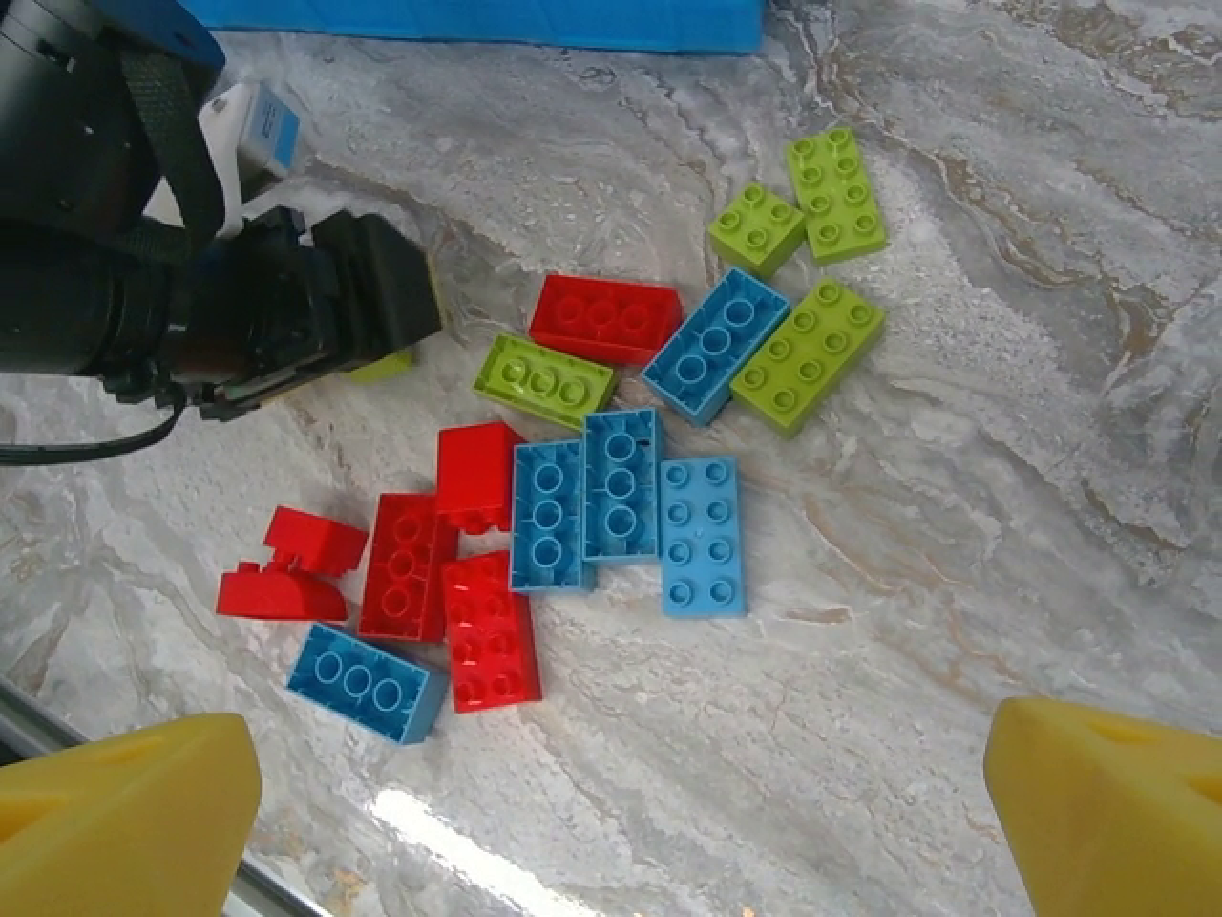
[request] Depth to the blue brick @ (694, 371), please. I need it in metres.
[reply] 0.326 metres
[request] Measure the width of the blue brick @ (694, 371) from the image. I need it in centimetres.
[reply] 3.2 centimetres
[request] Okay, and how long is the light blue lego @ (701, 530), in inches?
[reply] 2.5 inches
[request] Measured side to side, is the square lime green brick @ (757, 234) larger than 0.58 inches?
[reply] Yes
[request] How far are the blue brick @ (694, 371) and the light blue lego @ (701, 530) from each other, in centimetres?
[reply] 7.2 centimetres
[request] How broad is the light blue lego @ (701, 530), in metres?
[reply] 0.031 metres
